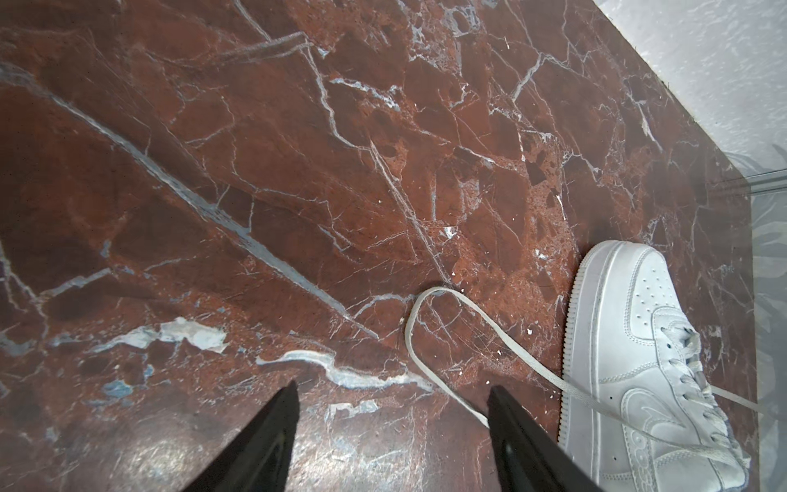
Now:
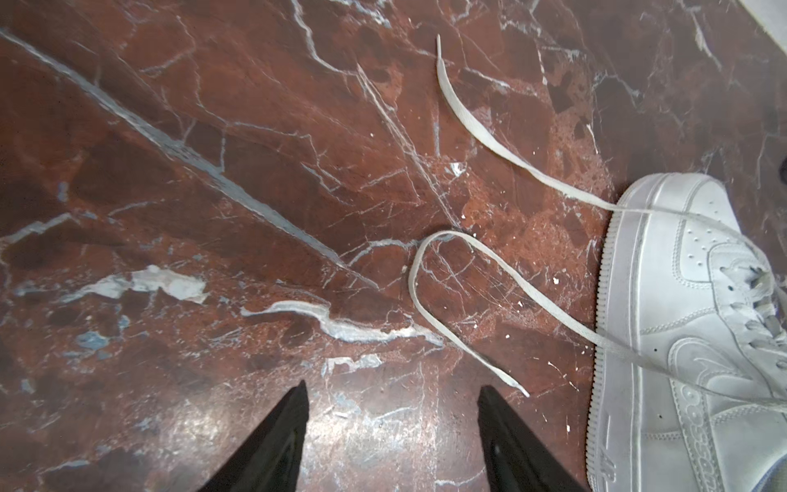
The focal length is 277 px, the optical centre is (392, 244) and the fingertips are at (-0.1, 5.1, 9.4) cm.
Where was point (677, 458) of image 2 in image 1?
out of view
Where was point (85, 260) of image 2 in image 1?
[119, 312]
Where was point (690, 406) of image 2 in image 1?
[638, 450]
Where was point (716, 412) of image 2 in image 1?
[658, 455]
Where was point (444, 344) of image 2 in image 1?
[433, 390]
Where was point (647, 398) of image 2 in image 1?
[604, 441]
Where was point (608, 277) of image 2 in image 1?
[572, 329]
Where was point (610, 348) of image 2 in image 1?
[574, 394]
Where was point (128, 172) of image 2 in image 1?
[166, 231]
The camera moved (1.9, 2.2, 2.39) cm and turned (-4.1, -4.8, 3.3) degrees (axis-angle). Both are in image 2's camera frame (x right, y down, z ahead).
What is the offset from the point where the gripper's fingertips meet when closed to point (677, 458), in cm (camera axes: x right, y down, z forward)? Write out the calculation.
In image 1: out of view, so can't triangulate
Depth by eye ≈ 18.5 cm
Right of the camera ≈ 19.2 cm
Down from the camera ≈ 13.4 cm
Offset = (right, down, depth) - fingertips = (19.2, 13.4, 18.5) - (-0.1, 5.1, 9.4) = (19.3, 8.3, 9.1) cm
If I closed now, would that point be between the fingertips? no
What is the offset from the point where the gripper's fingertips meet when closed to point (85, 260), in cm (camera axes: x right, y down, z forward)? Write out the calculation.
In image 1: (119, 312)
Lens distortion: small
With the camera's turn undone = (119, 312) rotated by (4.1, 4.8, -3.3) degrees = (168, 301)
Disparity in x = 168 - 85 = 83 px
Pixels from centre = 168 - 392 = -224 px
Depth = (focal length * move right - pixels from centre * move ahead) / disparity = (277 * 1.9 - (-224) * 2.39) / 83 = (526.3 - (-535.36)) / 83 = 1061.66 / 83 = 12.8 cm
Right of the camera = (x - centre x) * depth / focal length = (85 - 392) * 12.8 / 277 = -14.2 cm
Down from the camera = (y - centre y) * depth / focal length = (260 - 244) * 12.8 / 277 = 0.7 cm
Offset = (right, down, depth) - fingertips = (-14.2, 0.7, 12.8) - (-0.1, 5.1, 9.4) = (-14.1, -4.4, 3.4) cm
If I closed now, would that point be between the fingertips? no
